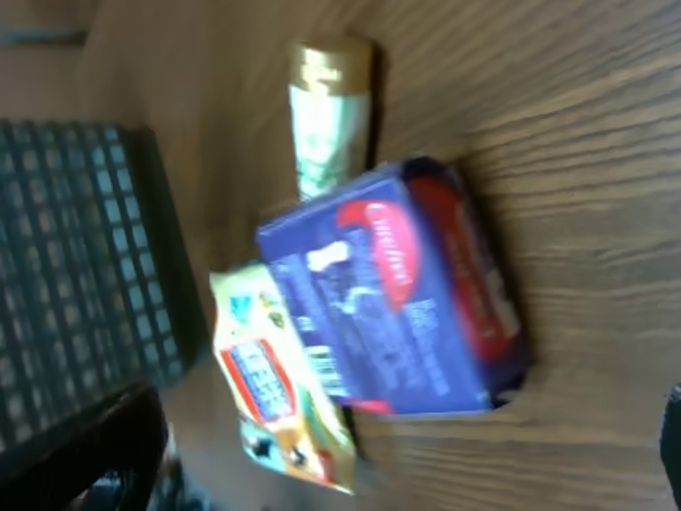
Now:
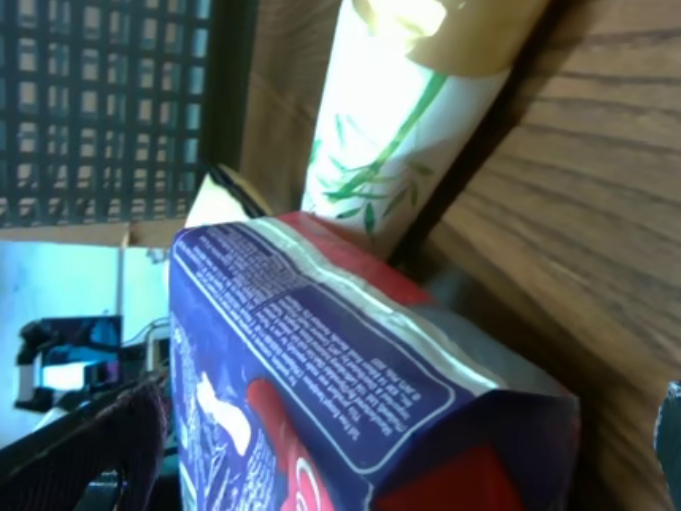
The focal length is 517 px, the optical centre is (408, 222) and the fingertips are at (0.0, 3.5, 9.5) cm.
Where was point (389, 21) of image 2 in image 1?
[315, 83]
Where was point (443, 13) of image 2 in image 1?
[335, 72]
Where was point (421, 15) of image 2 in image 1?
[327, 75]
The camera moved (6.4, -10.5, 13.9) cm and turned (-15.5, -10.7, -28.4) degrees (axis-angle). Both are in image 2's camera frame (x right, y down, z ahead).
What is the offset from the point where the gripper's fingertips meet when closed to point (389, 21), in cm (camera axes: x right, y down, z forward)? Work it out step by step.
In image 1: (315, 83)
Lens distortion: small
Corrected for the turn = (315, 83) rotated by (15.5, 10.7, 28.4) degrees = (527, -84)
Disparity in x = 527 − 389 = 138 px
Pixels from centre = 527 − 408 = 119 px
Depth = (focal length × move right − pixels from centre × move ahead) / disparity = (517 × 6.4 − 119 × 13.9) / 138 = (3308.8 − 1654.1) / 138 = 1654.7 / 138 = 12.0 cm
Right of the camera = (x − centre x) × depth / focal length = (389 − 408) × 12.0 / 517 = -0.4 cm
Down from the camera = (y − centre y) × depth / focal length = (21 − 222) × 12.0 / 517 = -4.7 cm
Offset = (right, down, depth) − fingertips = (-0.4, -4.7, 12.0) − (0.0, 3.5, 9.5) = (-0.4, -8.2, 2.5) cm
Between the fingers? no
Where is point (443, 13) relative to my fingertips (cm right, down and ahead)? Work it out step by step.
In image 1: (335, 72)
Lens distortion: small
Corrected for the turn = (335, 72) rotated by (15.5, 10.7, 28.4) degrees = (554, -88)
Disparity in x = 554 − 443 = 111 px
Pixels from centre = 554 − 408 = 146 px
Depth = (focal length × move right − pixels from centre × move ahead) / disparity = (517 × 6.4 − 146 × 13.9) / 111 = (3308.8 − 2029.4) / 111 = 1279.4 / 111 = 11.5 cm
Right of the camera = (x − centre x) × depth / focal length = (443 − 408) × 11.5 / 517 = 0.8 cm
Down from the camera = (y − centre y) × depth / focal length = (13 − 222) × 11.5 / 517 = -4.6 cm
Offset = (right, down, depth) − fingertips = (0.8, -4.6, 11.5) − (0.0, 3.5, 9.5) = (0.8, -8.1, 2.0) cm
Between the fingers? no
